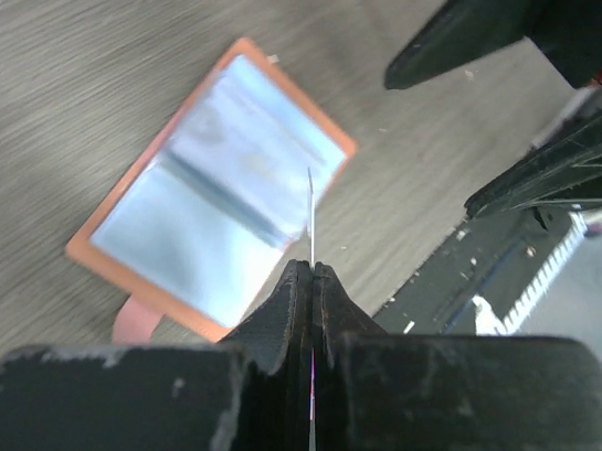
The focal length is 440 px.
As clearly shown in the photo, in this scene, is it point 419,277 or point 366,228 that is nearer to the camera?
point 366,228

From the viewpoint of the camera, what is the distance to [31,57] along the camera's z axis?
0.213 meters

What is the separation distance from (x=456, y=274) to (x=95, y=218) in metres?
0.276

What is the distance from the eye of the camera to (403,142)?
32.8cm

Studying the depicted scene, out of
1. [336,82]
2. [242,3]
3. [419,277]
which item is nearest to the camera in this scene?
[242,3]

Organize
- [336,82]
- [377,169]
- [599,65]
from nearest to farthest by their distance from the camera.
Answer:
1. [599,65]
2. [336,82]
3. [377,169]

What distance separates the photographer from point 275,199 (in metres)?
0.268

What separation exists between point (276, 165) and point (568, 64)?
0.529 feet

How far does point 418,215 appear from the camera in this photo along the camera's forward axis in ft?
1.109

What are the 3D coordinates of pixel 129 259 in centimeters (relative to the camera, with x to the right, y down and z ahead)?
(-9.0, 1.8, 23.2)

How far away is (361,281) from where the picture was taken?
0.315 metres

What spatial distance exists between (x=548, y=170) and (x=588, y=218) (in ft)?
1.307

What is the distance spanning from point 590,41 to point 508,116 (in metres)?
0.230

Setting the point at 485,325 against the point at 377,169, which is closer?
the point at 377,169

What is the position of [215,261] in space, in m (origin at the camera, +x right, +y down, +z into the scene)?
(-0.049, 0.021, 0.253)

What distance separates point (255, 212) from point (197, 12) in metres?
0.120

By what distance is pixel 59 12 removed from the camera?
21.7cm

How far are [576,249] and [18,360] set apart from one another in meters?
0.521

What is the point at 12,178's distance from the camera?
21.2cm

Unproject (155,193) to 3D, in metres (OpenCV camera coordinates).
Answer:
(-0.078, -0.017, 0.235)

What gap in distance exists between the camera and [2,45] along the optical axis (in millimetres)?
207

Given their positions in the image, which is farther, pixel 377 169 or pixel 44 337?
pixel 377 169

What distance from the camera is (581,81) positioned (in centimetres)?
18.1
